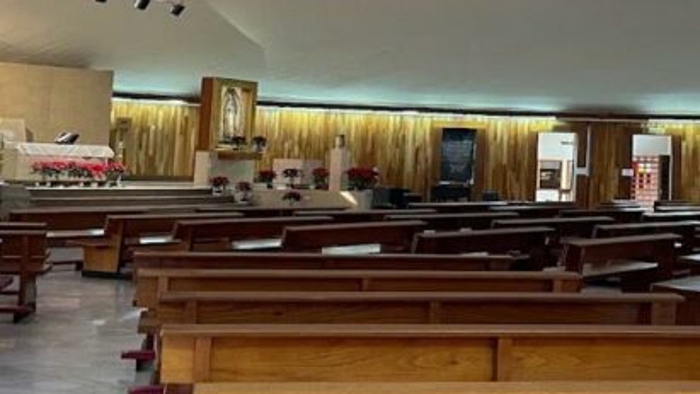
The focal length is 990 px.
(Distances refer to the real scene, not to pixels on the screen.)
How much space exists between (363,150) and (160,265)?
50.6 ft

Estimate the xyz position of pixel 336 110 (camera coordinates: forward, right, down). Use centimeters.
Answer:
(1977, -23, -174)

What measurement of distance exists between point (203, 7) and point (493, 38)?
361cm

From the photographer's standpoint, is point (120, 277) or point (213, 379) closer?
point (213, 379)

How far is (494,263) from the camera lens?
16.7ft

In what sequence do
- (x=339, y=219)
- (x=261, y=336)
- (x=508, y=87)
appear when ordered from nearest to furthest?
(x=261, y=336), (x=339, y=219), (x=508, y=87)

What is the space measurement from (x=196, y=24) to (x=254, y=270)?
917cm

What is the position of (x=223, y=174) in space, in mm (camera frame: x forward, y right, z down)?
(14988, -1808, -355)

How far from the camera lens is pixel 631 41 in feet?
38.8

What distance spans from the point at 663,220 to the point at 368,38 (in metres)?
5.08

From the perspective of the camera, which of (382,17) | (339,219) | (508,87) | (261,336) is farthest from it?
(508,87)

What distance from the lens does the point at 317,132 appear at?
19910 mm

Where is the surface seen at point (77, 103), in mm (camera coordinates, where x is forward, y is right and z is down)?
(15022, -3906, -1402)

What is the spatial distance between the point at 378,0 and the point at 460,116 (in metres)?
8.80

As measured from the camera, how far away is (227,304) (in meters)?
3.42

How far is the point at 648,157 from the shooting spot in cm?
1867

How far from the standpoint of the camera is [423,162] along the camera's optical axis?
20.0 m

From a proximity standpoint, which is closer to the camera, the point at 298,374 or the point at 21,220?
the point at 298,374

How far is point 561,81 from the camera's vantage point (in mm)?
14807

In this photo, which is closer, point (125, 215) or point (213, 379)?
point (213, 379)

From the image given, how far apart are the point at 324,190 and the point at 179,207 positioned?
3.95 meters

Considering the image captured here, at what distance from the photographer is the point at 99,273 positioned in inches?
341

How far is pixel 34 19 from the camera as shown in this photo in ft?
43.5
